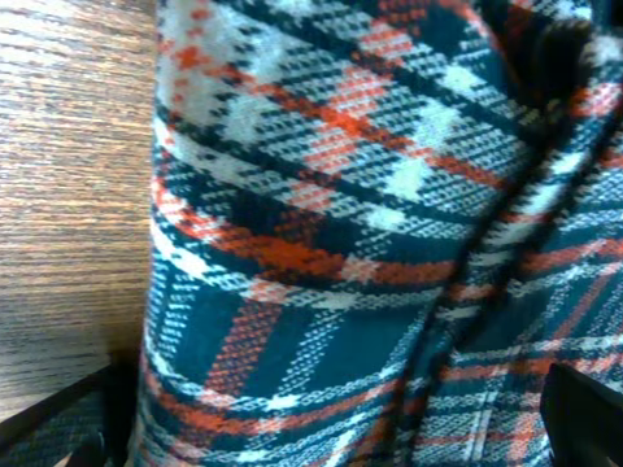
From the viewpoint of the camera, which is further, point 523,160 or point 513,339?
point 513,339

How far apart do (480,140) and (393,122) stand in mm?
16

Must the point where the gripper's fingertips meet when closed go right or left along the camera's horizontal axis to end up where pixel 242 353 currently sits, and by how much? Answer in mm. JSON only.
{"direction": "left", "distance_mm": 18}

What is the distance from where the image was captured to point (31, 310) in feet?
0.28

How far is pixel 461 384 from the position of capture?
9.5 centimetres

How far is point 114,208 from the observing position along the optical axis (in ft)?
0.26

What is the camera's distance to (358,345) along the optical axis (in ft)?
0.26

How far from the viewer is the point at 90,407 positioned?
82mm

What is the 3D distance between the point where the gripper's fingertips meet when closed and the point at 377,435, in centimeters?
2.2

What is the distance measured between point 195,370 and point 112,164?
3.8cm

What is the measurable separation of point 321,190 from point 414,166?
0.01 m

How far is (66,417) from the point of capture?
2.97 inches

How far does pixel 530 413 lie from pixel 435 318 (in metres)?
0.04

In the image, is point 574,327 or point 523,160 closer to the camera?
point 523,160

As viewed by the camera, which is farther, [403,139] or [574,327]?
[574,327]

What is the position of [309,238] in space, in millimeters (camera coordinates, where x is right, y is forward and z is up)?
(0, 64, -1)

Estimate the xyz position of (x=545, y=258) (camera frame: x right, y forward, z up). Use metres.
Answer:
(0.046, 0.079, -0.005)

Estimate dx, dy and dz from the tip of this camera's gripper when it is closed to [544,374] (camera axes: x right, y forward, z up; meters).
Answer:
(0.051, 0.003, 0.000)

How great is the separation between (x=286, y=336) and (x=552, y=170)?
2.06 inches

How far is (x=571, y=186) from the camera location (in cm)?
7.0

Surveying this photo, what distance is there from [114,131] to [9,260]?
0.03m

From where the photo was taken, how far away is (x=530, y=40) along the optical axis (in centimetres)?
6.3

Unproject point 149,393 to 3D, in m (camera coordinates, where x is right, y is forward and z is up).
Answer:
(-0.029, 0.077, -0.029)

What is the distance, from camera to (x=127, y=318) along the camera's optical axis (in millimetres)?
93
